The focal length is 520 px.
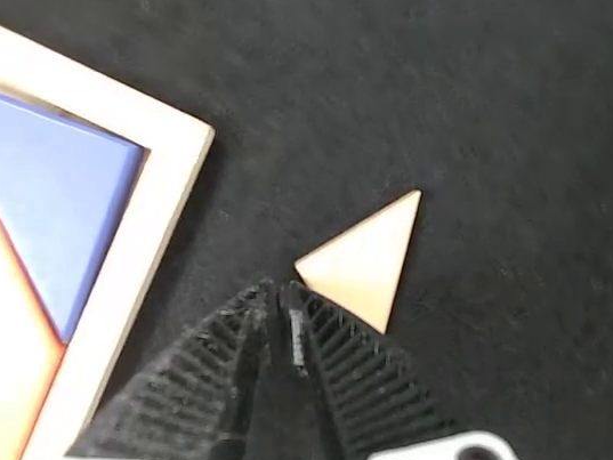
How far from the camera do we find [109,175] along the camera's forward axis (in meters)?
0.124

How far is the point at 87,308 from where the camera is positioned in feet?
0.419

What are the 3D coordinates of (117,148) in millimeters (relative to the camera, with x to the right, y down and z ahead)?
(-44, -19, 123)

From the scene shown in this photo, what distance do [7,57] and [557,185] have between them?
139 mm

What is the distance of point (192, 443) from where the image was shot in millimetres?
83

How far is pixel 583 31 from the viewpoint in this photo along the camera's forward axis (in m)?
0.131

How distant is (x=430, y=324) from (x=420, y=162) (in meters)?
0.042

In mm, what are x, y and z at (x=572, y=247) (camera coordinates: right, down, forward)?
(70, 5, 135)

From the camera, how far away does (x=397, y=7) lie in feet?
0.422

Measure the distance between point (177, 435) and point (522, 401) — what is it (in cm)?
9.6

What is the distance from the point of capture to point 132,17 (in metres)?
0.126

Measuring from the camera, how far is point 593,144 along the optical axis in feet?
0.439

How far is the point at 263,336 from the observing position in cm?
11.8

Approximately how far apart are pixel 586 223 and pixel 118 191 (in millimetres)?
119

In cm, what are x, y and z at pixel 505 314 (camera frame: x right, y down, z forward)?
(5.2, 2.2, 13.6)

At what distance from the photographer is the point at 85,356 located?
128 millimetres

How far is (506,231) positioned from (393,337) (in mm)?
41

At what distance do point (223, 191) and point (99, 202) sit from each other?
0.095 feet
